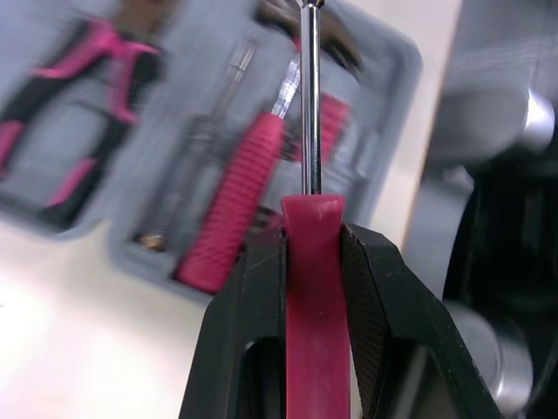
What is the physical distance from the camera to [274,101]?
0.651ft

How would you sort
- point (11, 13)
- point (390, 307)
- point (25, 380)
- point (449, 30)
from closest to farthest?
point (390, 307) < point (25, 380) < point (11, 13) < point (449, 30)

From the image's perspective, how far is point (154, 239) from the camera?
164 millimetres

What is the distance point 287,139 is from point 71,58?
11.7 centimetres

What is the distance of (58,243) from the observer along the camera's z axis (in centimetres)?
15.7

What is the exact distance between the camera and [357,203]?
7.80 inches

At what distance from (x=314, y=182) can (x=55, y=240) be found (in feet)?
0.43

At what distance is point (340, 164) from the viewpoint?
0.664 feet

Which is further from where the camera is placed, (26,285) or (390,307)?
(26,285)

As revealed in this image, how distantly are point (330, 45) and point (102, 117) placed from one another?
0.14 meters

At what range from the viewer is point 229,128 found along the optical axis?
0.620 feet

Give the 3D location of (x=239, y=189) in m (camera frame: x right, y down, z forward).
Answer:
(-0.022, -0.008, 0.173)

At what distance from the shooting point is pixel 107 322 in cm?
15.8

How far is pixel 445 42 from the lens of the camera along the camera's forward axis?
0.26m

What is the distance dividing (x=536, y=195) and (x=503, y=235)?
0.04m

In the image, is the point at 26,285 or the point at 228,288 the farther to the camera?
the point at 26,285

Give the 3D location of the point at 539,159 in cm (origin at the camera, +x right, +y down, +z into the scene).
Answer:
(23.0, -4.1, 30.4)

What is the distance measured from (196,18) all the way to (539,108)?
0.988 ft

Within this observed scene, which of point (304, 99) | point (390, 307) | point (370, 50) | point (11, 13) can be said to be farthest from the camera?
point (370, 50)

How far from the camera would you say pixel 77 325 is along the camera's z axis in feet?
0.51

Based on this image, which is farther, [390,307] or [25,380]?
[25,380]

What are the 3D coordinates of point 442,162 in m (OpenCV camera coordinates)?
(0.175, -0.047, 0.372)

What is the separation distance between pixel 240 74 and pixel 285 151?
5.2 centimetres
